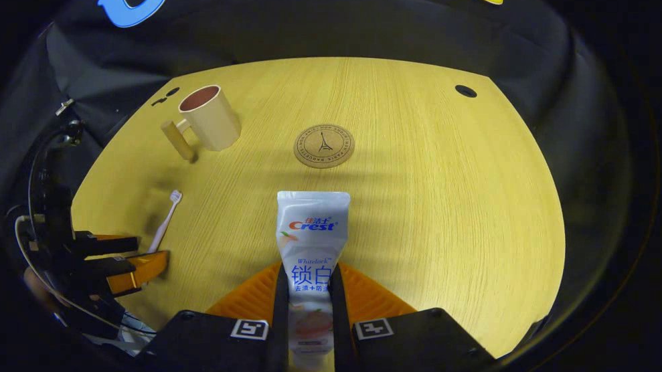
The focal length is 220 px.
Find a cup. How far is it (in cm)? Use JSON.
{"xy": [203, 108], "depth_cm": 29.0}
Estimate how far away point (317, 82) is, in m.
0.460
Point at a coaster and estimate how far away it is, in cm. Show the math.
Pixel: (325, 141)
Edges: (294, 146), (353, 146)
Size in the image = 353 − 294 = 59 px
Physical size ≈ 9.6 cm
Depth = focal length × physical size ÷ size in the image = 220 × 9.6 ÷ 59 = 35.8 cm
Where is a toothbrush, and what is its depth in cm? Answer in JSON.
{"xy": [177, 195], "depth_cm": 30.8}
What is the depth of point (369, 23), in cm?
38.0
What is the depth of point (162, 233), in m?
0.272
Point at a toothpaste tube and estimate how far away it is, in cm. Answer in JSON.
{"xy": [310, 265], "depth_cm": 12.1}
